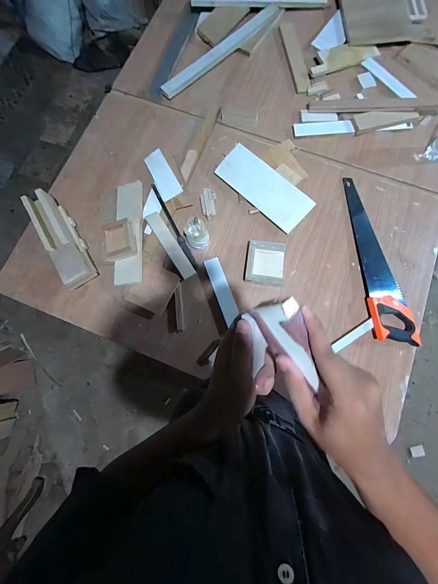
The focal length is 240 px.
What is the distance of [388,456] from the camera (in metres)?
0.226

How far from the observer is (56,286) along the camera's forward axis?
0.722 m

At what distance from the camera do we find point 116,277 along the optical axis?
0.686 metres

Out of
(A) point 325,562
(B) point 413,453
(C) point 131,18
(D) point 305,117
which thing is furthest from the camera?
(C) point 131,18

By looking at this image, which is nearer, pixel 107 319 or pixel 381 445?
pixel 381 445

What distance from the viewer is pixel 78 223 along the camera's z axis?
739 millimetres

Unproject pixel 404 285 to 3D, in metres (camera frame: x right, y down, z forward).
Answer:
(0.555, -0.023, 0.696)

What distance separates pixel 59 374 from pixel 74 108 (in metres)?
1.798

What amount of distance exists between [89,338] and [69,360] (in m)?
0.161

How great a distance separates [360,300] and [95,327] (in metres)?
0.774

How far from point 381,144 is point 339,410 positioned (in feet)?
3.073

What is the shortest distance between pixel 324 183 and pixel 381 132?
27.5cm

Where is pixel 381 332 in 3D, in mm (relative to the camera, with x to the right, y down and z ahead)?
(437, 105, 635)

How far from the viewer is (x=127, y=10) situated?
158.5 centimetres

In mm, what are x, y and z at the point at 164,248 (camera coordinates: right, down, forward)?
(-156, -131, 686)

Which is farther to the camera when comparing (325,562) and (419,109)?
(419,109)

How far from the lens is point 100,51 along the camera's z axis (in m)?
1.804

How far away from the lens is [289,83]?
80.9cm

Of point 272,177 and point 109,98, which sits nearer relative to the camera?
point 272,177

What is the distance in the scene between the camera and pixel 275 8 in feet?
2.739

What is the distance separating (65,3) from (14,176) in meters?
1.237

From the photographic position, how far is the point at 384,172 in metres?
0.751

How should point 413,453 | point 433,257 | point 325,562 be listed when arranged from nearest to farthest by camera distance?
point 325,562 → point 433,257 → point 413,453
